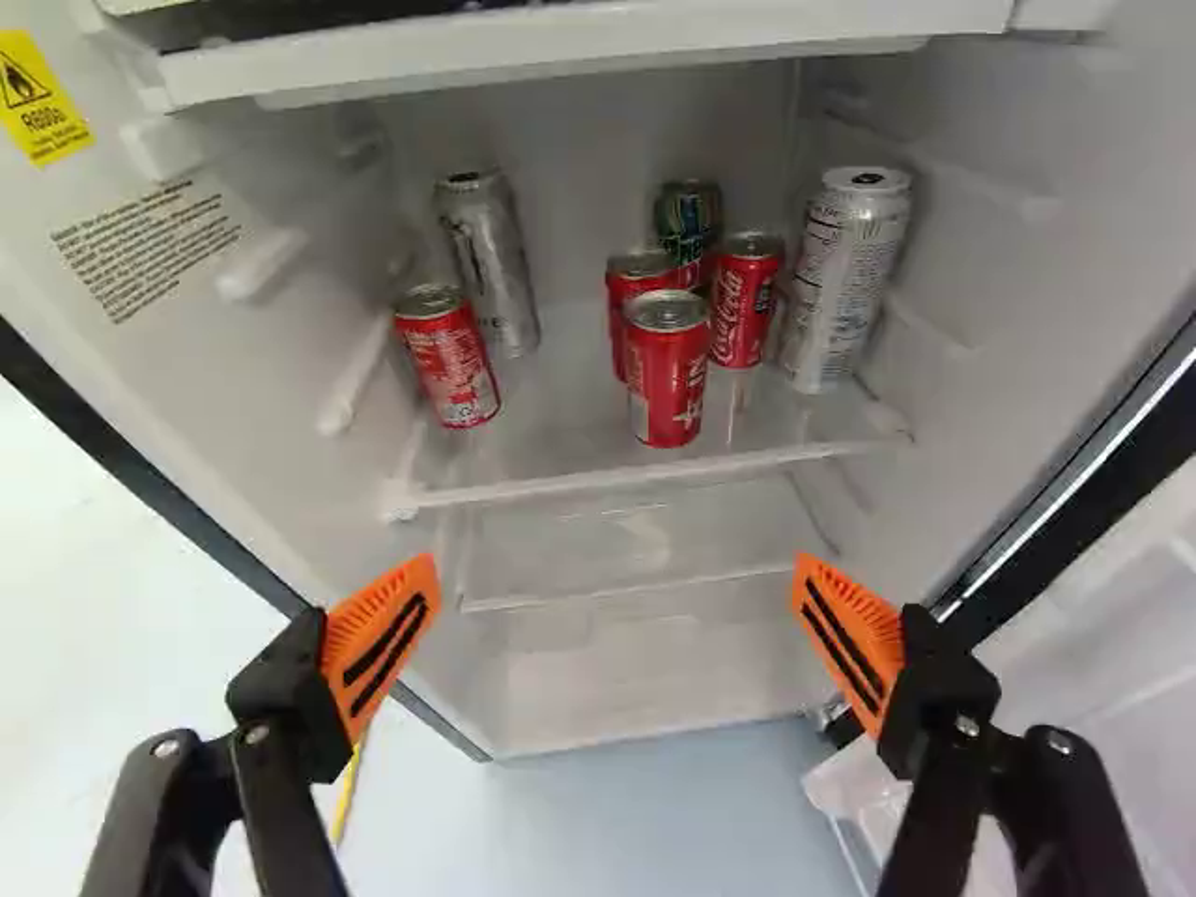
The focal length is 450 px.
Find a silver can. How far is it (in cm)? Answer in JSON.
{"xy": [488, 260], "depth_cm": 37.2}
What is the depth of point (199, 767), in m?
0.099
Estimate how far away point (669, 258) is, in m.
0.351
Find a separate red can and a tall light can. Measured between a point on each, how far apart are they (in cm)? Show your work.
Separate red can: pixel (447, 357), depth ≈ 32.8 cm
Tall light can: pixel (849, 279), depth ≈ 30.5 cm
Gap across the image ≈ 28.7 cm
Depth gap = 32.8 − 30.5 = 2.3 cm
Straight-line distance = √(gap across the image² + depth gap²) = √(28.7² + 2.3²) = 28.8 cm
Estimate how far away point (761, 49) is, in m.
0.191
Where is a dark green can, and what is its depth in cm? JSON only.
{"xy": [684, 221], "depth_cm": 41.0}
